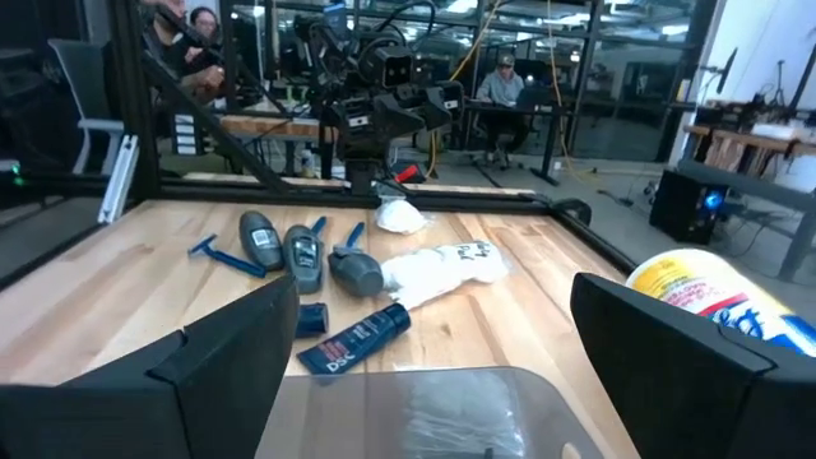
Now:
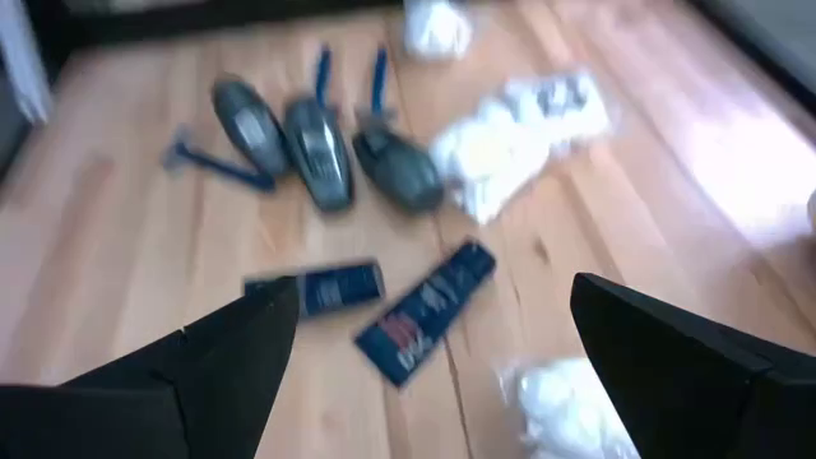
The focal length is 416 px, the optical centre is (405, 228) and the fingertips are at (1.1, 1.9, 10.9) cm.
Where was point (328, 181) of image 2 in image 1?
[306, 269]
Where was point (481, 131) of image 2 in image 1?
[416, 259]
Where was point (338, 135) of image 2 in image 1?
[319, 250]
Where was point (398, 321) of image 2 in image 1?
[333, 346]
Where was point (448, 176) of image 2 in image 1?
[389, 284]
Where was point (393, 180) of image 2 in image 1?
[349, 268]
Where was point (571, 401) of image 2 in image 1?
[446, 384]
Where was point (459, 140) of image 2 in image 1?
[400, 262]
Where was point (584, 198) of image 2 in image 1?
[482, 308]
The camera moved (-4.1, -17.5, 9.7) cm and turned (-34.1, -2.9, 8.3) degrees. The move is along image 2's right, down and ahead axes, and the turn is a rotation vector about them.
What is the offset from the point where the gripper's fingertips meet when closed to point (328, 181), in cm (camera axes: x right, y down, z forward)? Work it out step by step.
In image 1: (306, 269)
Lens distortion: small
Corrected for the turn = (306, 269) rotated by (34.1, 2.9, -8.3) degrees = (306, 20)
Parallax in y = 20 - 181 = -161 px
Pixels from centre = 20 - 228 = -208 px
Depth = (focal length · move down - pixels from centre · move ahead) / parallax = (416 · (-17.5) - (-208) · 9.7) / (-161) = (-7280 - (-2017.6)) / (-161) = -5262.4 / (-161) = 32.7 cm
Right of the camera = (x - centre x) · depth / focal length = (328 - 405) · 32.7 / 416 = -6.1 cm
Down from the camera = (y - centre y) · depth / focal length = (181 - 228) · 32.7 / 416 = -3.7 cm
From the fingertips = (right, down, depth) - fingertips = (-6.1, -3.7, 32.7) - (1.1, 1.9, 10.9) = (-7.2, -5.6, 21.8) cm
If I closed now, would that point be between the fingertips? no
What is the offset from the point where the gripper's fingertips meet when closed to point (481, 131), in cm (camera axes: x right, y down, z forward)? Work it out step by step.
In image 1: (416, 259)
Lens distortion: small
Corrected for the turn = (416, 259) rotated by (34.1, 2.9, -8.3) degrees = (426, -14)
Parallax in y = -14 - 131 = -145 px
Pixels from centre = -14 - 228 = -242 px
Depth = (focal length · move down - pixels from centre · move ahead) / parallax = (416 · (-17.5) - (-242) · 9.7) / (-145) = (-7280 - (-2347.4)) / (-145) = -4932.6 / (-145) = 34.0 cm
Right of the camera = (x - centre x) · depth / focal length = (481 - 405) · 34.0 / 416 = 6.2 cm
Down from the camera = (y - centre y) · depth / focal length = (131 - 228) · 34.0 / 416 = -7.9 cm
From the fingertips = (right, down, depth) - fingertips = (6.2, -7.9, 34.0) - (1.1, 1.9, 10.9) = (5.1, -9.8, 23.1) cm
If I closed now, would that point be between the fingertips? no
